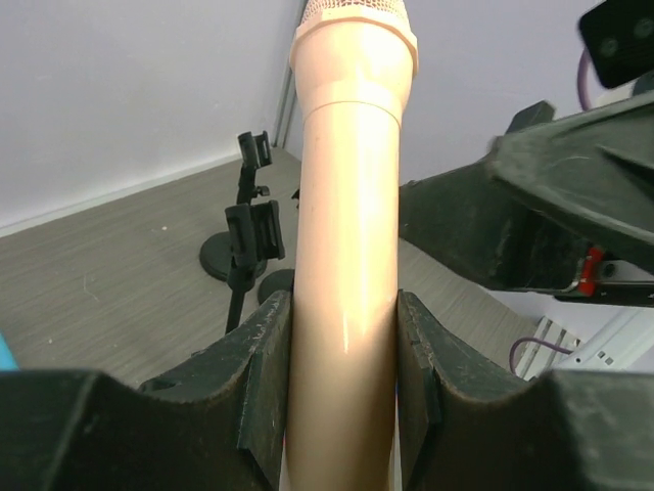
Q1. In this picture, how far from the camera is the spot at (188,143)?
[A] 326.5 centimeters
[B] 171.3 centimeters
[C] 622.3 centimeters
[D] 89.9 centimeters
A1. [D] 89.9 centimeters

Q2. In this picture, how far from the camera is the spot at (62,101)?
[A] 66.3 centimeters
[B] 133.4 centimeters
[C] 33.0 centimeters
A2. [A] 66.3 centimeters

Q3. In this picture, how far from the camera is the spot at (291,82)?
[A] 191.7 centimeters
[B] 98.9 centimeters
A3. [B] 98.9 centimeters

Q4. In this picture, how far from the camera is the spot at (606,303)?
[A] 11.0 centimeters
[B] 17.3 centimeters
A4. [B] 17.3 centimeters

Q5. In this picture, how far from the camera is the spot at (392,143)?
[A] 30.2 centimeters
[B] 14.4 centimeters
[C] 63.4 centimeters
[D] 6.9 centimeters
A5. [B] 14.4 centimeters

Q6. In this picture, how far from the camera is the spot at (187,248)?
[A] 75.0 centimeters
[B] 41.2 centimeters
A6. [A] 75.0 centimeters

